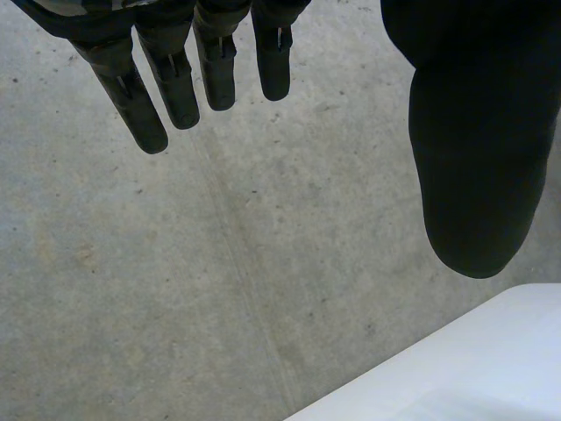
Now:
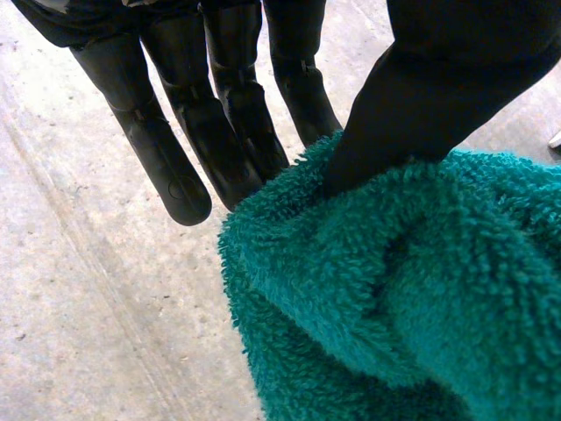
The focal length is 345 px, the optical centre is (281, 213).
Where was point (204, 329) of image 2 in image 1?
[281, 228]
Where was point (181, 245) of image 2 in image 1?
[274, 150]
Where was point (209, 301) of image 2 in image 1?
[289, 205]
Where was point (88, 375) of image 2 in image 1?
[184, 237]
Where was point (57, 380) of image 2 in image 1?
[160, 233]
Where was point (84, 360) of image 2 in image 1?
[182, 224]
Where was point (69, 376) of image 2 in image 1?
[169, 233]
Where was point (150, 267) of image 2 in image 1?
[245, 163]
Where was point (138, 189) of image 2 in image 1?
[245, 92]
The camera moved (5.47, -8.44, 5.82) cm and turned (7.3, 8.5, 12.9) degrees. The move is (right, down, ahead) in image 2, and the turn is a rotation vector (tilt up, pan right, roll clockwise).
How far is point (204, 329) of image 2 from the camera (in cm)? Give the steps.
Match in image 1: (281, 228)
Lens distortion: small
With the camera's turn undone = (281, 228) rotated by (-7.3, -8.5, -12.9) degrees = (238, 278)
Disparity in y = 278 − 329 = -51 px
Pixels from centre = 278 − 213 = 65 px
Depth = (focal length × move down − pixels from centre × move ahead) / disparity = (345 × (-8.44) − 65 × 5.82) / (-51) = (-2911.8 − 378.3) / (-51) = -3290.1 / (-51) = 64.5 cm
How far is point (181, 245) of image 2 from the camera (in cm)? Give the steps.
Match in image 1: (274, 150)
Lens distortion: small
With the camera's turn undone = (274, 150) rotated by (-7.3, -8.5, -12.9) degrees = (214, 203)
Disparity in y = 203 − 245 = -42 px
Pixels from centre = 203 − 213 = -10 px
Depth = (focal length × move down − pixels from centre × move ahead) / disparity = (345 × (-8.44) − (-10) × 5.82) / (-42) = (-2911.8 − (-58.2)) / (-42) = -2853.6 / (-42) = 67.9 cm
